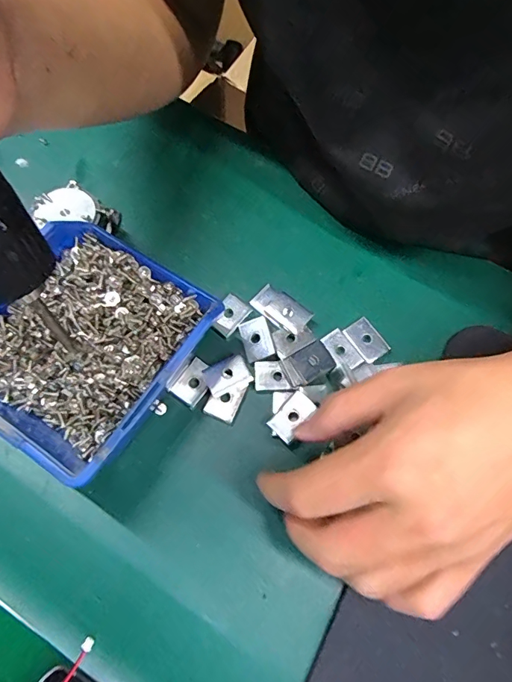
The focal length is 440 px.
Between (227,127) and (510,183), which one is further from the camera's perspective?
(227,127)

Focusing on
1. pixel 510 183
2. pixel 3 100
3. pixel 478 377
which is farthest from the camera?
pixel 510 183

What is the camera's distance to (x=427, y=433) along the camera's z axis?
0.550 feet

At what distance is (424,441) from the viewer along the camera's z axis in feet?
0.544

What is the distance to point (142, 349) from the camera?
242 millimetres

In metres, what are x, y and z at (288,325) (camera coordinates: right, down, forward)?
(0.021, -0.010, 0.287)

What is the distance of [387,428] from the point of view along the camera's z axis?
176 mm

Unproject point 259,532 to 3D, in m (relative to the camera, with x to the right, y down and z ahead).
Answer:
(0.002, 0.110, 0.252)

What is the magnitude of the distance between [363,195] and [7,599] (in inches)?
12.13

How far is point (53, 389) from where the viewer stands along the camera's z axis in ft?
0.812

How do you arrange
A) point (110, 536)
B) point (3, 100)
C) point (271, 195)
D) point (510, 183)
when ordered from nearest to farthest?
point (3, 100) → point (510, 183) → point (110, 536) → point (271, 195)

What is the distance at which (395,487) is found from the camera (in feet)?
0.533

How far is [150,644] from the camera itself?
227 millimetres

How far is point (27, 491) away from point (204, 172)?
0.257 m

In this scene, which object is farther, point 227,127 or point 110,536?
point 227,127

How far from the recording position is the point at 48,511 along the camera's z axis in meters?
0.251

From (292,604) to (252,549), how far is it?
0.034 meters

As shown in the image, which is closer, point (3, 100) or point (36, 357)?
point (3, 100)

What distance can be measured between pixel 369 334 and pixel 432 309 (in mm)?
53

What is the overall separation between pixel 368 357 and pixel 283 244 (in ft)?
0.347

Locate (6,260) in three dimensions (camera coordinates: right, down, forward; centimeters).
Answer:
(-8.4, -2.7, 14.7)

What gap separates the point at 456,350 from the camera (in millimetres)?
292

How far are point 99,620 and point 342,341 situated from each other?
0.692 feet
